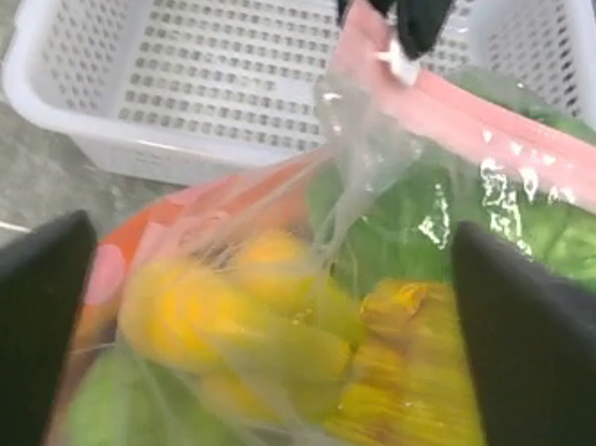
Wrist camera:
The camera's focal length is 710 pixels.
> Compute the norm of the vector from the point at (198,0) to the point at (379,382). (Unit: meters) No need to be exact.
0.43 metres
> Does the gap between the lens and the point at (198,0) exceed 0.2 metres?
yes
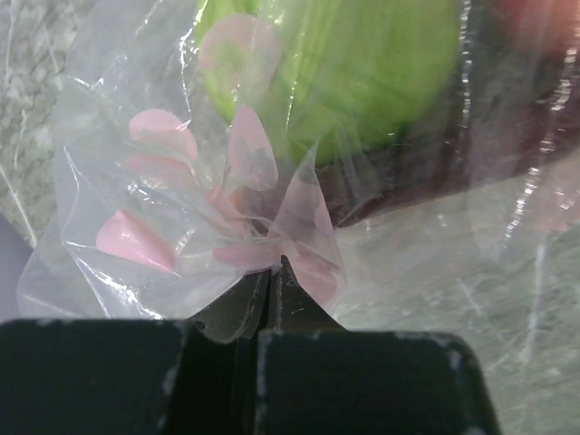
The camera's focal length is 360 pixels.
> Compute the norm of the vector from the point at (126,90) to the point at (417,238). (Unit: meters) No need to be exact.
0.20 metres
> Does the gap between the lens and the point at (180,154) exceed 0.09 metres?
yes
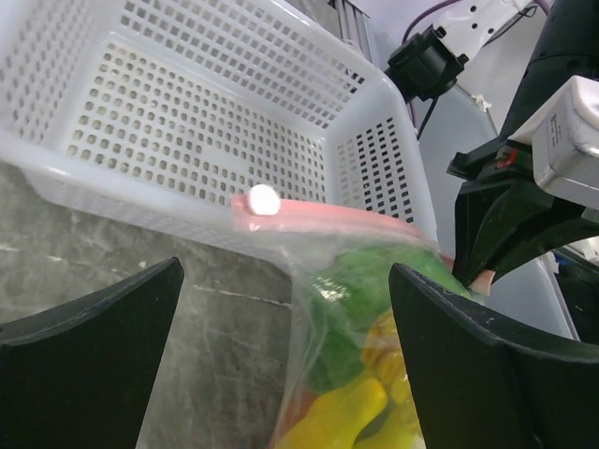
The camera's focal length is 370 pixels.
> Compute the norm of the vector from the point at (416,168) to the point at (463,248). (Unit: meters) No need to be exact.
0.13 metres
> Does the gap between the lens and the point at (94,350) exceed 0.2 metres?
no
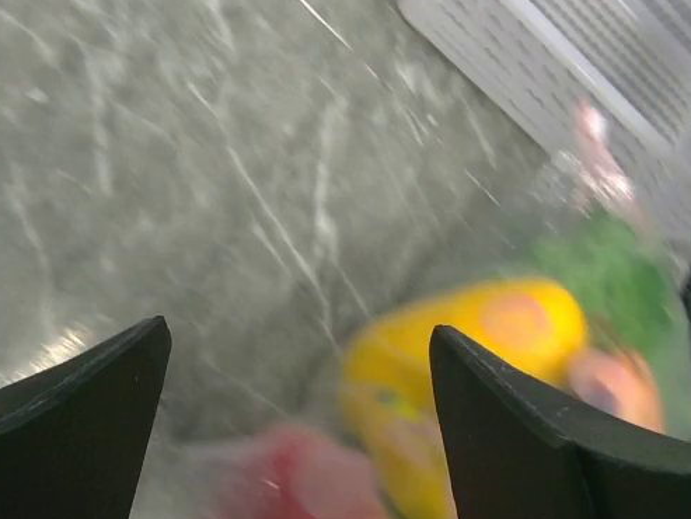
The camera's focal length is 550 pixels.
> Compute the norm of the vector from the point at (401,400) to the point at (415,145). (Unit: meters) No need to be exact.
0.23 metres
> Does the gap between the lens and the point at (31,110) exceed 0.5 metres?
no
